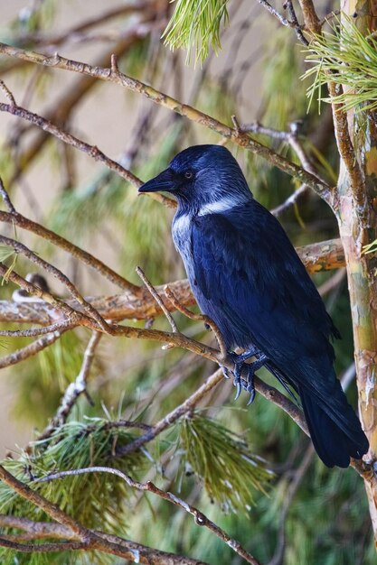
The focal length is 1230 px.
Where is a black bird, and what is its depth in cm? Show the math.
Position in the image: (259, 291)
Edge pixels: (180, 153), (353, 457)
Apparent span = √((353 − 180)² + (457 − 153)²) = 350 px
True span ≈ 30.0 cm
Depth = focal length × true span / apparent span = 1230 × 30.0 / 350 = 105.4 cm
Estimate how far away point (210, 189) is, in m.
1.192
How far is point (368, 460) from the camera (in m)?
0.928
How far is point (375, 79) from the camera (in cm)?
79.4
